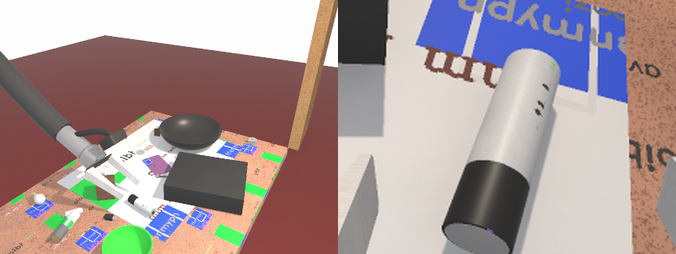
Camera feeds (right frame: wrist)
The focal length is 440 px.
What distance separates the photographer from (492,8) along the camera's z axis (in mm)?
195

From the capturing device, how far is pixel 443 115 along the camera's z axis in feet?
0.516

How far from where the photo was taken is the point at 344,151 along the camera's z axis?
0.459 feet

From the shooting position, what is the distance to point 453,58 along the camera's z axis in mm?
173

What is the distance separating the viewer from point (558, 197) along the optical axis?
0.497 ft

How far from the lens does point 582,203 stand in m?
0.153

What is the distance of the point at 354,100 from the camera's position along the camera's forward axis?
15.1 centimetres

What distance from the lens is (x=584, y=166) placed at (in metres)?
0.161

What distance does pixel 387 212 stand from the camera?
0.437 ft
